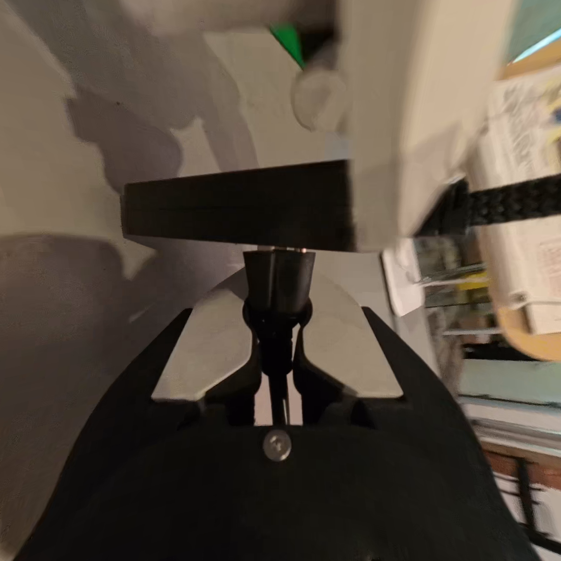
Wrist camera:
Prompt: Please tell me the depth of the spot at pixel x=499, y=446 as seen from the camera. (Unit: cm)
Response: ~207.0 centimetres

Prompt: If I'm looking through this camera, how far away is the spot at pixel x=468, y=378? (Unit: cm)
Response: ~360.6 centimetres

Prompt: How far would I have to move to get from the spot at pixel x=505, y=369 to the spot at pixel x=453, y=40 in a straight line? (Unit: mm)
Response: ~5103 millimetres

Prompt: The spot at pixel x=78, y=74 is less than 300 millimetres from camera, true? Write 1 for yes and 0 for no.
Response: 1

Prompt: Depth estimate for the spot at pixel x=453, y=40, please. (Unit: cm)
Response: ~2.5 centimetres

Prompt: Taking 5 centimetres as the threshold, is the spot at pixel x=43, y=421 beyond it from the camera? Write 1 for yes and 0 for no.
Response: 1

